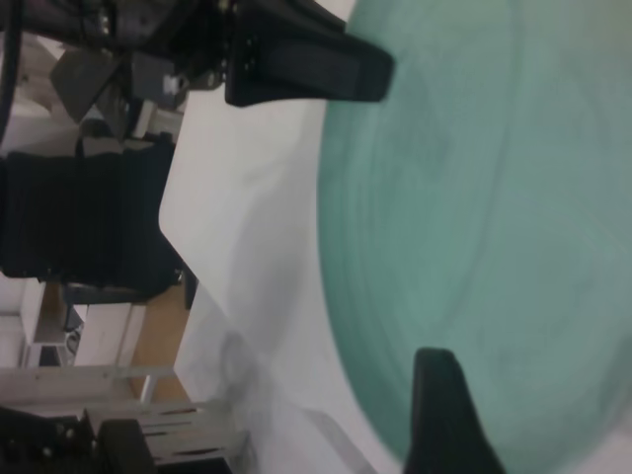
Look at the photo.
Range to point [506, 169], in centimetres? 33.7cm
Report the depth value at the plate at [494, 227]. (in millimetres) 339mm
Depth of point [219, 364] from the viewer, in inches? 53.9in
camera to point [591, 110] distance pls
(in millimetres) 301mm
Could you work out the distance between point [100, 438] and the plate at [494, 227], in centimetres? 36.4cm
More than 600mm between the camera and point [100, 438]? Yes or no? No
